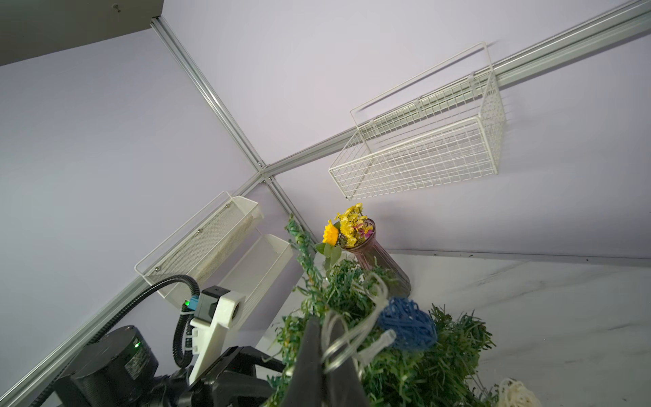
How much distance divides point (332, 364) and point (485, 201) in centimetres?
57.5

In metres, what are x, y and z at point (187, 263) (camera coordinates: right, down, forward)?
(-0.396, 0.179, 0.674)

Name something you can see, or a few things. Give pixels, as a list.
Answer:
- blue ball [407, 327]

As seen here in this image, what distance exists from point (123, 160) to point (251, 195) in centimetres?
37.5

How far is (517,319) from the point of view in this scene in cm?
43.2

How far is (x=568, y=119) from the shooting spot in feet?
1.183

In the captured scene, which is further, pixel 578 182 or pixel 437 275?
pixel 437 275

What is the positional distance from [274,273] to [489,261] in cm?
59.1

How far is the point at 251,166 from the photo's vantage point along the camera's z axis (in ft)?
2.876

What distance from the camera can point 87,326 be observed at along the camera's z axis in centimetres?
53.8

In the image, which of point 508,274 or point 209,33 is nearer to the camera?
point 508,274

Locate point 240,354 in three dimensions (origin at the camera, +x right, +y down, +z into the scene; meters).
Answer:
(-0.101, 0.182, 0.286)

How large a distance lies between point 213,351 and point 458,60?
540mm

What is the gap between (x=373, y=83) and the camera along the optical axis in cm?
48.0

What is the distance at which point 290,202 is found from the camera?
951 millimetres

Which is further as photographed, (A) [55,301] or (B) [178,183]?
(B) [178,183]

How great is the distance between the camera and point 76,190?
0.559 m

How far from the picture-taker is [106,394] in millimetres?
233
